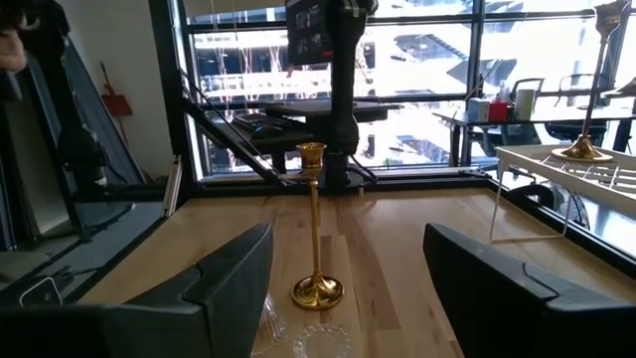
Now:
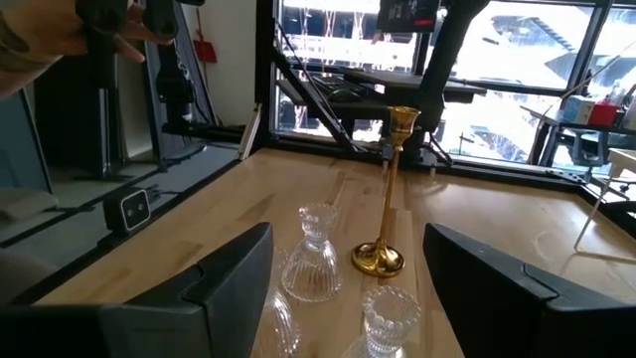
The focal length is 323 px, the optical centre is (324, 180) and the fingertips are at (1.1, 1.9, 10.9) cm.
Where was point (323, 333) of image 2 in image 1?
out of view
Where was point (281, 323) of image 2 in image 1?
out of view
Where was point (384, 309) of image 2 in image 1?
[314, 350]
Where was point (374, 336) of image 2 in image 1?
out of view
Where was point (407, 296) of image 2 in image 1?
[337, 330]
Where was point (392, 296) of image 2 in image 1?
[321, 334]
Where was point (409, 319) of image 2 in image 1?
[339, 354]
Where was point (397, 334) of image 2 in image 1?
out of view
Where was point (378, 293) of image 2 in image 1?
[307, 335]
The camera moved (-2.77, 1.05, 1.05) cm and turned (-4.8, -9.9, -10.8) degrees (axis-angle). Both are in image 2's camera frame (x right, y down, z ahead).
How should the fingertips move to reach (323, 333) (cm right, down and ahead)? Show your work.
Same point in image 1: out of view, so can't triangulate
Depth ≈ 29.3 cm
Right of the camera = (x - centre x) · depth / focal length = (323 - 324) · 29.3 / 323 = -0.1 cm
Down from the camera = (y - centre y) · depth / focal length = (333 - 180) · 29.3 / 323 = 13.9 cm
From the fingertips = (right, down, depth) - fingertips = (-0.1, 13.9, 29.3) - (1.1, 1.9, 10.9) = (-1.2, 12.0, 18.4) cm
Is that point where the fingertips would close? no
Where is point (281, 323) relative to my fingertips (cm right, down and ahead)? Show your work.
Same point in image 1: out of view, so can't triangulate
Depth ≈ 29.3 cm
Right of the camera = (x - centre x) · depth / focal length = (281 - 324) · 29.3 / 323 = -3.9 cm
Down from the camera = (y - centre y) · depth / focal length = (323 - 180) · 29.3 / 323 = 13.0 cm
From the fingertips = (right, down, depth) - fingertips = (-3.9, 13.0, 29.3) - (1.1, 1.9, 10.9) = (-5.0, 11.1, 18.4) cm
Is that point where the fingertips would close? no
